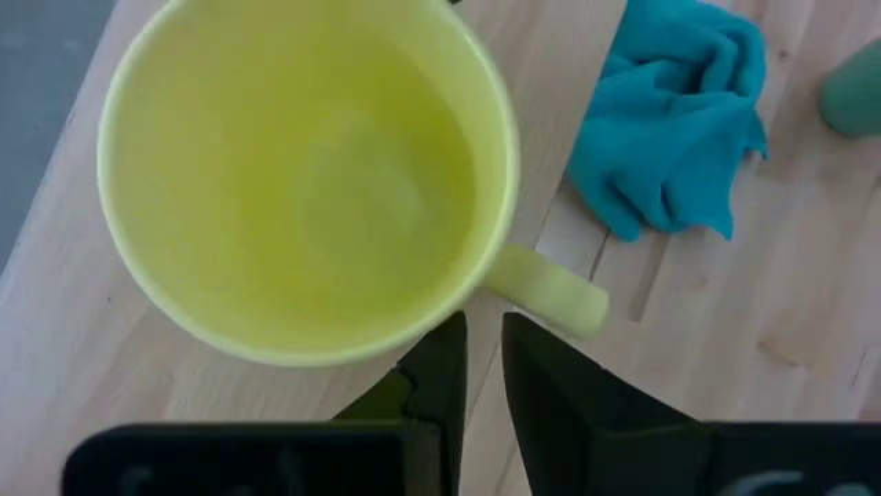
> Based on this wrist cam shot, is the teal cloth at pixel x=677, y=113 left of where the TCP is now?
No.
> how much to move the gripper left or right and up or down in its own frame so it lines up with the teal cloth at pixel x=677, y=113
Right 0.138 meters / up 0.042 meters.
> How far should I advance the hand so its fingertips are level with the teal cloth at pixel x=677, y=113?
0.199 meters.
